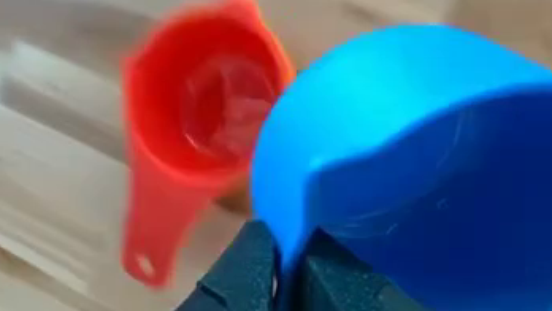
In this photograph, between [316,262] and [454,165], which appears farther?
[454,165]

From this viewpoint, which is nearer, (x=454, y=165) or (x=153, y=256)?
(x=454, y=165)

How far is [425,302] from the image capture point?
0.140m

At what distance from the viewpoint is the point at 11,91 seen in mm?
329

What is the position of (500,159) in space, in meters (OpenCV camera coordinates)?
(0.059, 0.001, 0.140)

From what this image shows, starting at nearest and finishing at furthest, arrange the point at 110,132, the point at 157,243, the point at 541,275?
the point at 541,275, the point at 157,243, the point at 110,132

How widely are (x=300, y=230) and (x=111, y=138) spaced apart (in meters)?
0.249

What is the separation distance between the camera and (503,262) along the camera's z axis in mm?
137

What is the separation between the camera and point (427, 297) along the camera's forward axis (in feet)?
0.461

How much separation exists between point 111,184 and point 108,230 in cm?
2.9

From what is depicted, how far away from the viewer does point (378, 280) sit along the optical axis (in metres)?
0.078

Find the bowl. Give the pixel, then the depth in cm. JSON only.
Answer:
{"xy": [287, 235], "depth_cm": 9.2}

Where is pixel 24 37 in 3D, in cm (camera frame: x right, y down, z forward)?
(-16.8, -7.9, 32.7)

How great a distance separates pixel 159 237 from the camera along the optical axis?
0.816 feet

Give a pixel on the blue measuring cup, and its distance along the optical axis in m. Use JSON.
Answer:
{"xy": [459, 186], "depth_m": 0.149}

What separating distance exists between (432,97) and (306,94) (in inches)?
1.24

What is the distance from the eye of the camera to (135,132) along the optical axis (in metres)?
0.244

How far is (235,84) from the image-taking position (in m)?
0.280

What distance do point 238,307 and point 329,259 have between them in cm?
2.3
